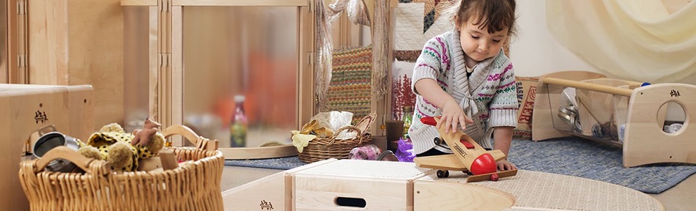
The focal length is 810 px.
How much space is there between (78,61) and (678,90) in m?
2.64

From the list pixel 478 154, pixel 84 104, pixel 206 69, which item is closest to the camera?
pixel 84 104

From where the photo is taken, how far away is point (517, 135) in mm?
4719

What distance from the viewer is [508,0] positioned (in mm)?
1988

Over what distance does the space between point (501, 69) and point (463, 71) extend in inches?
4.0

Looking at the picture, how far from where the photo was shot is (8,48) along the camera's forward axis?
3.44m

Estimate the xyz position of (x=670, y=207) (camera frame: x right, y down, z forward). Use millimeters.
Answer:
(1047, 332, 2627)

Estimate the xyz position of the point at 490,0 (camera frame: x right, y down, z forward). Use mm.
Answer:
(341, -251, 1936)

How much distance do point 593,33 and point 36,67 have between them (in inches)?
112

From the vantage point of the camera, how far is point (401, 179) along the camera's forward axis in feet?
5.95

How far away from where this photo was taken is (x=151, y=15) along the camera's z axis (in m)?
3.59

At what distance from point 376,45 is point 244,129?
0.79 metres

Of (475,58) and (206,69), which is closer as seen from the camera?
(475,58)

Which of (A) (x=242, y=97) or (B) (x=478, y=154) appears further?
(A) (x=242, y=97)

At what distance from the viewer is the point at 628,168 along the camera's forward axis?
353 centimetres

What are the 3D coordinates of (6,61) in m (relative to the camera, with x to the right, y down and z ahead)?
(-1.45, -0.19, 3.45)

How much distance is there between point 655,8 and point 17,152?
11.9ft

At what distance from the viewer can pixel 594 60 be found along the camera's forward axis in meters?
4.51

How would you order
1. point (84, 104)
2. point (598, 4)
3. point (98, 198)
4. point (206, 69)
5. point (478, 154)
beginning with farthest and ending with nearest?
point (598, 4), point (206, 69), point (478, 154), point (84, 104), point (98, 198)

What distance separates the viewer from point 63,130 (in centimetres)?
141

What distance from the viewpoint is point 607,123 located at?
13.1ft

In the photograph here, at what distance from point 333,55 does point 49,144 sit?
2.76 m

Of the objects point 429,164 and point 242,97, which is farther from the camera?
point 242,97
